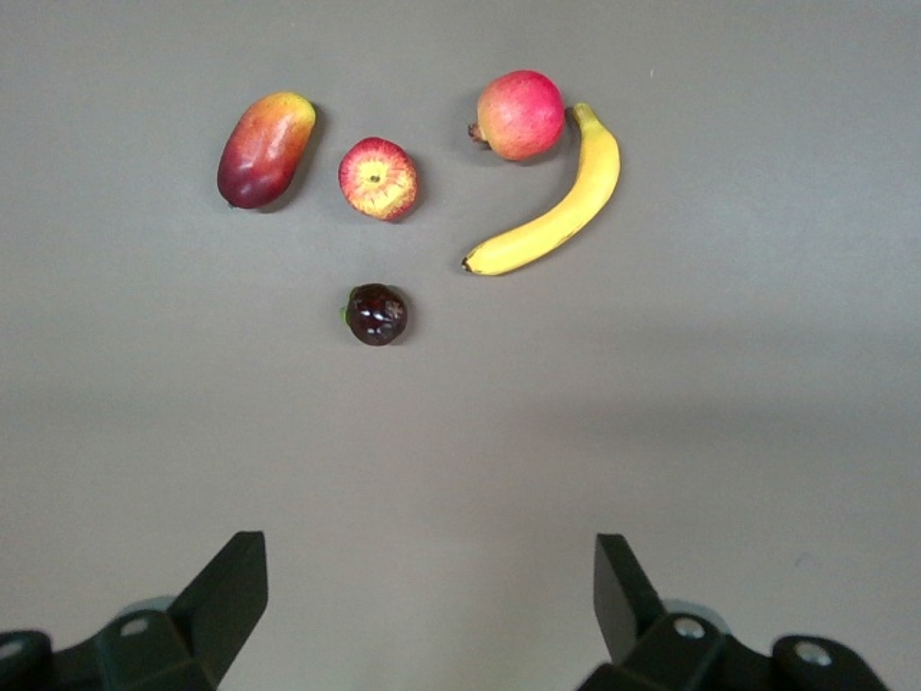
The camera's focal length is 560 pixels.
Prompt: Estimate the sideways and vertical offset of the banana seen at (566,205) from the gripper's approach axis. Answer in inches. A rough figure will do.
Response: The gripper should go 4 in to the right and 7 in up.

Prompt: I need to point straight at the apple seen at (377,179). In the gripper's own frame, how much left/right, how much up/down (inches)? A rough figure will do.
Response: The sideways and vertical offset from the gripper's axis to the apple seen at (377,179) is 3 in to the left and 7 in up.

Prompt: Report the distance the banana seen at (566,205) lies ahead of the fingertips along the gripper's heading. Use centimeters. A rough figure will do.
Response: Something like 38 cm.

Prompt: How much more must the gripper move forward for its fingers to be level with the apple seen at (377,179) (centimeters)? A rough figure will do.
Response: That'd be 35 cm.

